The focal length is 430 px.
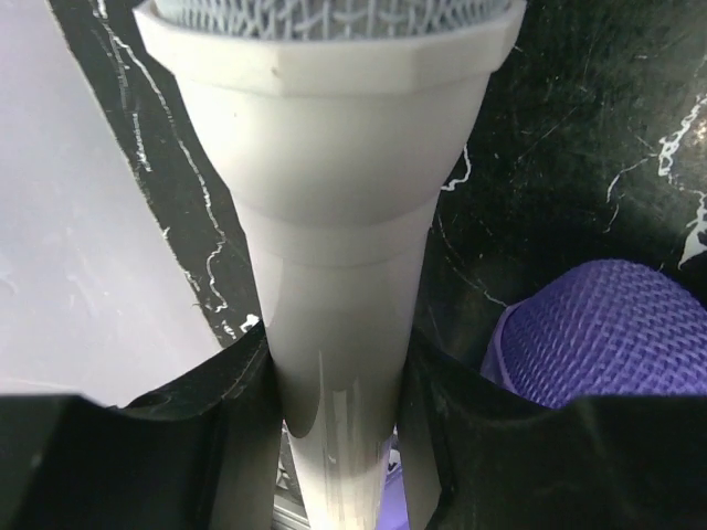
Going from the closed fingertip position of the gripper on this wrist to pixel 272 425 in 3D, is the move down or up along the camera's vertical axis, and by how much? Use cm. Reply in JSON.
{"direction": "down", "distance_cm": 2.1}

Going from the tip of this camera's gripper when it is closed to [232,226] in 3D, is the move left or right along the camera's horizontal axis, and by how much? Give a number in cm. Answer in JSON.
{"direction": "left", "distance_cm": 4.8}

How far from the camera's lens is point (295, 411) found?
0.369 ft

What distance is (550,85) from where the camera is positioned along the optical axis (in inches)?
4.05

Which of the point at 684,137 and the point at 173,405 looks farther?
the point at 684,137

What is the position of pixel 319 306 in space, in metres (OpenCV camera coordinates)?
(-0.005, 0.007, 0.081)

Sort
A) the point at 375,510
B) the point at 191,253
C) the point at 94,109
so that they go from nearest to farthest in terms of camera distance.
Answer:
1. the point at 375,510
2. the point at 94,109
3. the point at 191,253

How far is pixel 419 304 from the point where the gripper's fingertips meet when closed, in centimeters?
3.6

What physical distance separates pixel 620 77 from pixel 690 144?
2.2 cm

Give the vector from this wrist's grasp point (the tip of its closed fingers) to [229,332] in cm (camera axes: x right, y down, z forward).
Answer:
(-6.6, 1.9, 10.3)

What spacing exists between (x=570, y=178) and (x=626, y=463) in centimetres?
9.8

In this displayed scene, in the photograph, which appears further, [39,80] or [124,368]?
[124,368]

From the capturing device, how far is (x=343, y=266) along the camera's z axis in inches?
2.92

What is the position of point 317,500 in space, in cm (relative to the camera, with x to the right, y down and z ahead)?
(-0.9, 7.6, 14.1)

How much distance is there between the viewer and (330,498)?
0.448 ft

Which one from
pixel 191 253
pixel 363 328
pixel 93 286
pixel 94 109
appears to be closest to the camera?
pixel 363 328

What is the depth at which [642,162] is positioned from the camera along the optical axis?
0.339 ft

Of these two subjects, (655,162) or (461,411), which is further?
(655,162)

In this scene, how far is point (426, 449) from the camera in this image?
0.08m

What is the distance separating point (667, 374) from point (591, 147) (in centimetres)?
5.6

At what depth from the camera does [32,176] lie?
0.697 feet

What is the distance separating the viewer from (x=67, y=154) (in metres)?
0.22

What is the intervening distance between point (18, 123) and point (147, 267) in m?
0.09

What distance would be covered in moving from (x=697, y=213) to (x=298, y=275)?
0.326ft

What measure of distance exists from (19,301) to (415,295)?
21.5cm

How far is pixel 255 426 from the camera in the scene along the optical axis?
0.09 metres

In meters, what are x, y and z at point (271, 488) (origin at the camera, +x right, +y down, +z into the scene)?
(-0.019, 0.056, 0.110)
